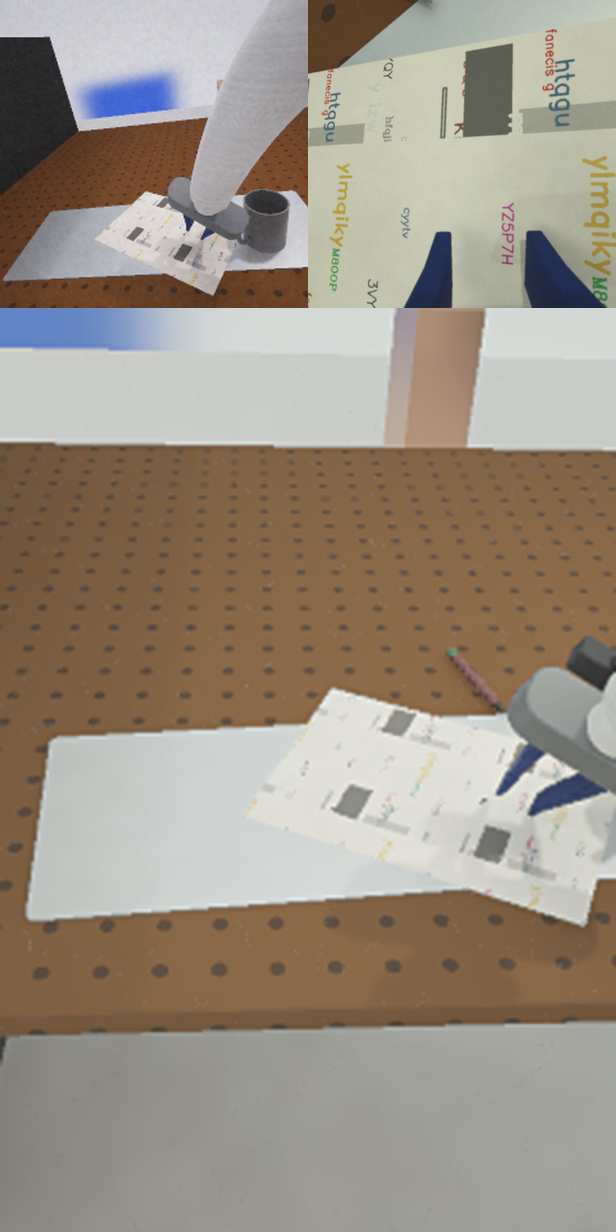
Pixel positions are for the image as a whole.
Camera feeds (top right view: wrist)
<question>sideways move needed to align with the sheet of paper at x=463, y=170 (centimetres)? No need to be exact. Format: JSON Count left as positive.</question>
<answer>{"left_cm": 1}</answer>
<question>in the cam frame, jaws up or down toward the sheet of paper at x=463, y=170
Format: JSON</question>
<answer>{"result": "up"}</answer>
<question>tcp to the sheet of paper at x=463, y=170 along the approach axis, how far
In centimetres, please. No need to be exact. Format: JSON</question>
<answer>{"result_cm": 3}</answer>
